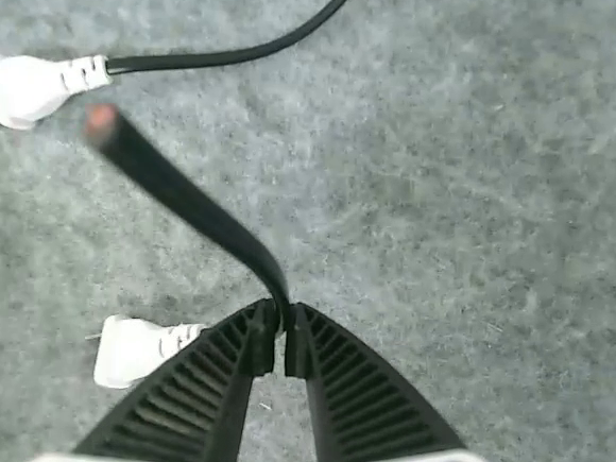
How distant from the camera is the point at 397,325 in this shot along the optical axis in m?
0.171

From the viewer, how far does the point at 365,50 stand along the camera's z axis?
6.50 inches

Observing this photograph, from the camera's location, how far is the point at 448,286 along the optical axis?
0.169m

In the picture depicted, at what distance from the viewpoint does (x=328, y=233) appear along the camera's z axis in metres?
0.170

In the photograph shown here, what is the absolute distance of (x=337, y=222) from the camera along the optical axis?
0.556ft

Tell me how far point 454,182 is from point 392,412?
0.099m

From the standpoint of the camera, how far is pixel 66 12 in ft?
0.557

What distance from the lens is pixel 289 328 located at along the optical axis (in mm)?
126

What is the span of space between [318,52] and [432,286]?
0.091 meters

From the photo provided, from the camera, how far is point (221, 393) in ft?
0.307

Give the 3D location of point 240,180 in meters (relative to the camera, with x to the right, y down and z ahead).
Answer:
(-0.024, -0.018, 0.170)

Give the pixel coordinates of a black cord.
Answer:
(180, 191)

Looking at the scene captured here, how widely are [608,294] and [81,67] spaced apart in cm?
19.3

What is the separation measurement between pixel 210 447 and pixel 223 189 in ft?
0.342

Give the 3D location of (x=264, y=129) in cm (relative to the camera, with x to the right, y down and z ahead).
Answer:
(-1.5, -3.6, 16.8)

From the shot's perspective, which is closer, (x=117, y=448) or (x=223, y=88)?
(x=117, y=448)

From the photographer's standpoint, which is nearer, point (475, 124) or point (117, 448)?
point (117, 448)
